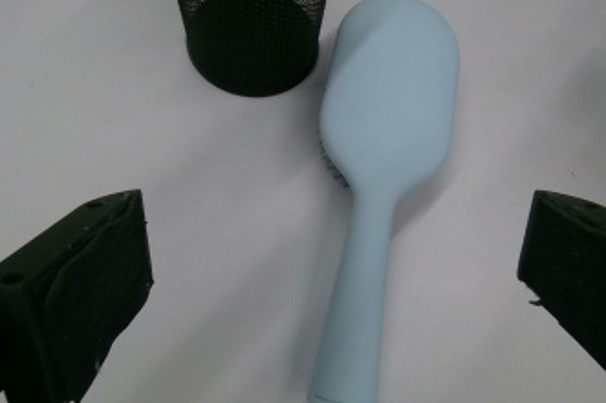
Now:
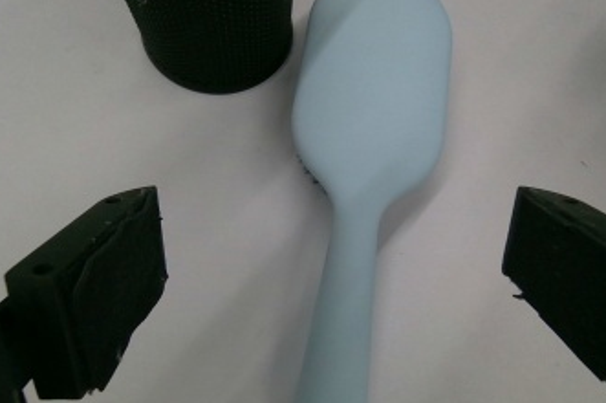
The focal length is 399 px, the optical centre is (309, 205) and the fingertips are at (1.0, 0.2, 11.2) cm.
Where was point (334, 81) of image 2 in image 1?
[359, 86]
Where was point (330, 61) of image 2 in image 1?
[356, 69]
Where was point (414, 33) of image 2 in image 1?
[428, 50]
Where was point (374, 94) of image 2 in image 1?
[393, 98]
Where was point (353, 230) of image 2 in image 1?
[371, 215]
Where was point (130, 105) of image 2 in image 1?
[174, 103]
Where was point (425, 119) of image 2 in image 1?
[436, 123]
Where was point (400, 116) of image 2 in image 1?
[414, 118]
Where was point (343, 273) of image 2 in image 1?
[361, 253]
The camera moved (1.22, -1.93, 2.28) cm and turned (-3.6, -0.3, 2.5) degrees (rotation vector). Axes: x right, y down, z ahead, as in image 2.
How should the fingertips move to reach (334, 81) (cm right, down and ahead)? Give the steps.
In image 1: (359, 86)
Lens distortion: small
With the camera's turn undone = (359, 86) rotated by (3.6, 0.3, -2.5) degrees = (356, 56)
Disparity in y = 56 - 81 = -25 px
Pixels from centre = 56 - 205 = -149 px
Depth = (focal length × move down - pixels from centre × move ahead) / disparity = (399 × (-1.93) - (-149) × 2.28) / (-25) = (-770.07 - (-339.72)) / (-25) = -430.35 / (-25) = 17.2 cm
Right of the camera = (x - centre x) × depth / focal length = (334 - 309) × 17.2 / 399 = 1.1 cm
Down from the camera = (y - centre y) × depth / focal length = (81 - 205) × 17.2 / 399 = -5.3 cm
From the fingertips = (right, down, depth) - fingertips = (1.1, -5.3, 17.2) - (1.0, 0.2, 11.2) = (0.1, -5.5, 6.0) cm
If I closed now, would that point be between the fingertips? no
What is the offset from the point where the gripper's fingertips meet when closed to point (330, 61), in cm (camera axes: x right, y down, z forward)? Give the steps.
In image 1: (356, 69)
Lens distortion: small
With the camera's turn undone = (356, 69) rotated by (3.6, 0.3, -2.5) degrees = (353, 38)
Disparity in x = 353 - 330 = 23 px
Pixels from centre = 353 - 309 = 44 px
Depth = (focal length × move right - pixels from centre × move ahead) / disparity = (399 × 1.22 - 44 × 2.28) / 23 = (486.78 - 100.32) / 23 = 386.46 / 23 = 16.8 cm
Right of the camera = (x - centre x) × depth / focal length = (330 - 309) × 16.8 / 399 = 0.9 cm
Down from the camera = (y - centre y) × depth / focal length = (61 - 205) × 16.8 / 399 = -6.1 cm
From the fingertips = (right, down, depth) - fingertips = (0.9, -6.1, 16.8) - (1.0, 0.2, 11.2) = (-0.1, -6.3, 5.6) cm
If I closed now, would that point be between the fingertips? no
